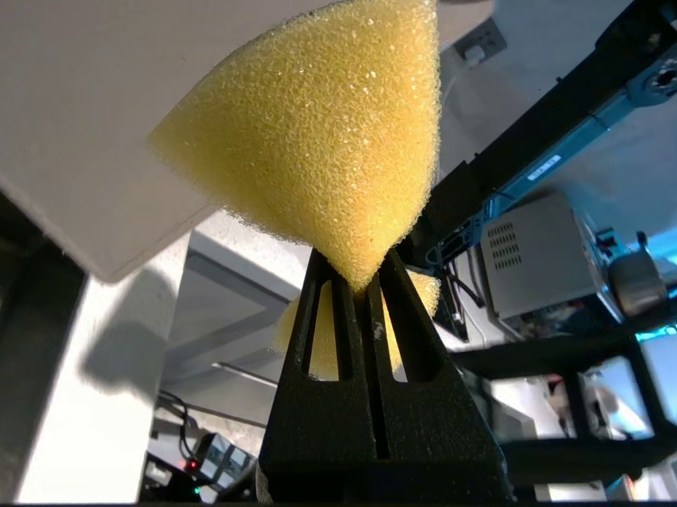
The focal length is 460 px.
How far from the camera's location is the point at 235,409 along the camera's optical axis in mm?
1348

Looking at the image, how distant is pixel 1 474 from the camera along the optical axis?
0.368 meters

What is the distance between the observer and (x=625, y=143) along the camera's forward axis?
4.116 ft

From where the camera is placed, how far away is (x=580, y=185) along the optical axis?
4.542 feet

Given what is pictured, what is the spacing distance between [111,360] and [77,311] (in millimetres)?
57

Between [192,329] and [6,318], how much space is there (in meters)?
0.349

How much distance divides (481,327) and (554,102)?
2.686ft

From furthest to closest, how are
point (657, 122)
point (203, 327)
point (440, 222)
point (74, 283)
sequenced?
point (657, 122) → point (203, 327) → point (440, 222) → point (74, 283)

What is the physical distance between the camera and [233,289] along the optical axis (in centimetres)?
71.5

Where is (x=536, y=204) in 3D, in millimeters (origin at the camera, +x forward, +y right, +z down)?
(1370, 577, -143)

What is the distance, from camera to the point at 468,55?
102.8 cm

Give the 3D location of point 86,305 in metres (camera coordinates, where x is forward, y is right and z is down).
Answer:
(0.431, -0.243, 0.051)

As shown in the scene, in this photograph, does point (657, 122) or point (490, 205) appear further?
point (657, 122)

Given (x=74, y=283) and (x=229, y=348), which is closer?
(x=74, y=283)

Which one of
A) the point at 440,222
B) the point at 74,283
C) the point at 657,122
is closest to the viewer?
the point at 74,283

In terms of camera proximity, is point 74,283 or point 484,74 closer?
point 74,283

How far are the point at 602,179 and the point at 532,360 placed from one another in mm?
1226

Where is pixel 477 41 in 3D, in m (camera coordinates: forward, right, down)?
(0.997, 0.295, -0.453)

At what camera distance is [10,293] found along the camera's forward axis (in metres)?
0.550

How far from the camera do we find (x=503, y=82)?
109.4 cm

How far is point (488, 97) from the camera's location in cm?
112.7

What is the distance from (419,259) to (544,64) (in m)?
0.707

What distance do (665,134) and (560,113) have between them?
961 mm
